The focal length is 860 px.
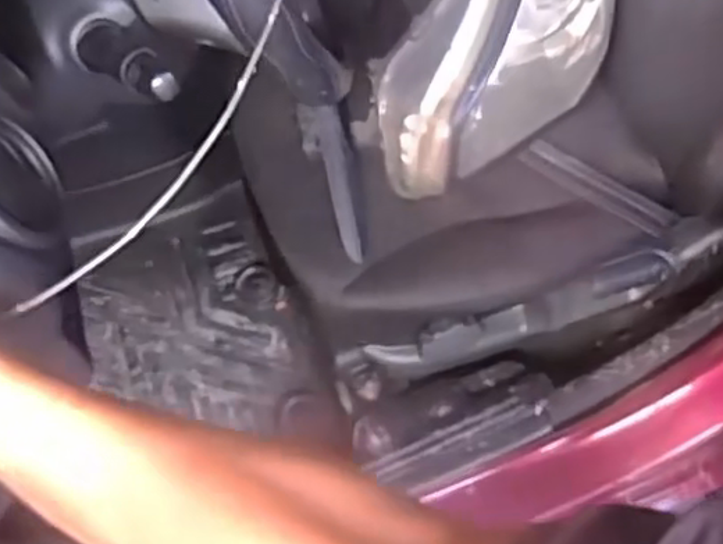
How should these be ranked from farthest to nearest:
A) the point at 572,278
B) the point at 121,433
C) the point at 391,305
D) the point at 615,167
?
the point at 615,167 → the point at 572,278 → the point at 391,305 → the point at 121,433

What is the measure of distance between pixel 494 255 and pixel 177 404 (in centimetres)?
45.5

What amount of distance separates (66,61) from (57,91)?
2.3 centimetres

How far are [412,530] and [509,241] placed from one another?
0.630m

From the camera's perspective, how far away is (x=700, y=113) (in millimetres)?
986

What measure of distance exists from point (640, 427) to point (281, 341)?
468mm

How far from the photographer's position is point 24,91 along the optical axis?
62.9 centimetres

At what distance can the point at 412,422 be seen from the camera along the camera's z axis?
3.423 feet

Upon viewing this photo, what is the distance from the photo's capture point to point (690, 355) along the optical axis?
3.218 feet

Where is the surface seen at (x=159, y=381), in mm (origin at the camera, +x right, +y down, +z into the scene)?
(-256, 137, 1128)

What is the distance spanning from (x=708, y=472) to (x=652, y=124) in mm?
436

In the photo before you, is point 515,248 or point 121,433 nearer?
point 121,433

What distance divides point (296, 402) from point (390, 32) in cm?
47.7

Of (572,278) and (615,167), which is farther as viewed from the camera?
(615,167)

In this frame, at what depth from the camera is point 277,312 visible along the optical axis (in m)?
1.185

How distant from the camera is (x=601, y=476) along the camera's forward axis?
1.021 m

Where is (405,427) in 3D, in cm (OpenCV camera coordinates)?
(5.4, 18.1, 104.0)

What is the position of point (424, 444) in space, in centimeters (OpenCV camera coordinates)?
(7.5, 19.5, 101.5)

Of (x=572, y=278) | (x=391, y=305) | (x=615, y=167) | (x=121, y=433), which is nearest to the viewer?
(x=121, y=433)

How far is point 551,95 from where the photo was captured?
983 millimetres

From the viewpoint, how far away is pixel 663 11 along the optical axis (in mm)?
937

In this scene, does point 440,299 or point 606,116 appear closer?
point 440,299

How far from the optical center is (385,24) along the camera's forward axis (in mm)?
967
